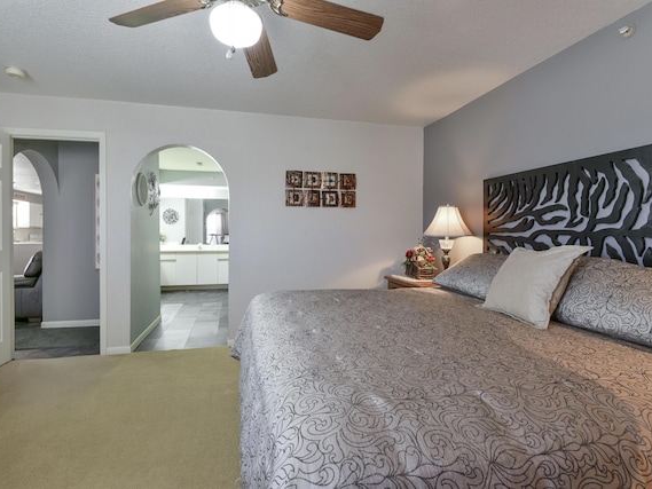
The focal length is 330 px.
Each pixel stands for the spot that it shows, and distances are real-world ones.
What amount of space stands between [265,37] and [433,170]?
2.55 metres

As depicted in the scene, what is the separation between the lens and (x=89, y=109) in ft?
9.69

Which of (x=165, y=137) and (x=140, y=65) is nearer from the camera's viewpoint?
(x=140, y=65)

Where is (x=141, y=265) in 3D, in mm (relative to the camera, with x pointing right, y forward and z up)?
(-1971, 3442, -220)

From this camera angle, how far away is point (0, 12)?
5.76 feet

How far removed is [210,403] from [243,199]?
6.30ft

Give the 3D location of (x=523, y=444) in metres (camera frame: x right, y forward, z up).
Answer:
(0.40, 0.70, -0.41)

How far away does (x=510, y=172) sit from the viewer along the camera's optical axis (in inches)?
105

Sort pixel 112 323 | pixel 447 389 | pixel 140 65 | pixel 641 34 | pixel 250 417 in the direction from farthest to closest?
pixel 112 323 > pixel 140 65 > pixel 641 34 > pixel 250 417 > pixel 447 389

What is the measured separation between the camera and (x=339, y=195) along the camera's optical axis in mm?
3631

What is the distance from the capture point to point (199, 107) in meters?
3.17

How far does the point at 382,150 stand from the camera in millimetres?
3748

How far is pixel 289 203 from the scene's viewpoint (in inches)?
137

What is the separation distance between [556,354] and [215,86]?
113 inches

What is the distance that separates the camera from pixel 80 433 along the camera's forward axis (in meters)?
1.82

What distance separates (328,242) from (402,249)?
2.89ft

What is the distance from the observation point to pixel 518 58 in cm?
234

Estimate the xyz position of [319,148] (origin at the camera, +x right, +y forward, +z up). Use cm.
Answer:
(-8, 356, 104)

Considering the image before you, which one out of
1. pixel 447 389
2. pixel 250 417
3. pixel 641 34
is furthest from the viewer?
pixel 641 34

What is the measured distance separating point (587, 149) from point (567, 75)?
532 mm

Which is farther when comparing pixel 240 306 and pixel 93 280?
pixel 93 280

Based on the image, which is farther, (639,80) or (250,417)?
(639,80)

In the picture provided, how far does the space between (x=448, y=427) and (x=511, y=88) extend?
2.79 meters
